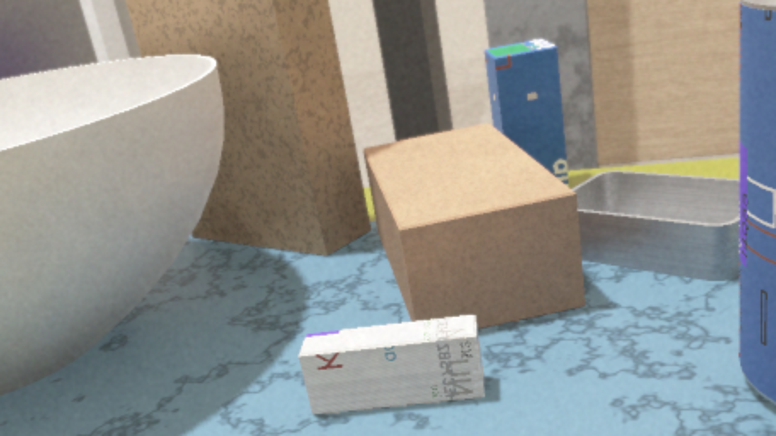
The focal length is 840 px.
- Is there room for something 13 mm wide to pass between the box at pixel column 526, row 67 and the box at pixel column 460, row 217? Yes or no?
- No.
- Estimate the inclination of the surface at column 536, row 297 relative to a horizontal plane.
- 90 deg.
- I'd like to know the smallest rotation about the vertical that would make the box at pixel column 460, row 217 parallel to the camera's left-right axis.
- 82 deg.
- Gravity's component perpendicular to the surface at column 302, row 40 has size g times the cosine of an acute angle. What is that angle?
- 90 deg.
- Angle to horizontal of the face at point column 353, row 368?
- 90 deg.
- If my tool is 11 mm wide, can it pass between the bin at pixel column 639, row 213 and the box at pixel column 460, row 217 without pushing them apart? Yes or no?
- No.
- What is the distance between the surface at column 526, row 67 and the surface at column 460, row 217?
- 143 mm.
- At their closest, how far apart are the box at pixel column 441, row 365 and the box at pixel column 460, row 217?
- 28 mm.
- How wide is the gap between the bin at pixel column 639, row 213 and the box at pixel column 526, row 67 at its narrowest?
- 43 mm.
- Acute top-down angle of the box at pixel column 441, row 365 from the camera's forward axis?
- 82 deg.
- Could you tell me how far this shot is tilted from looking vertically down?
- 72 deg.
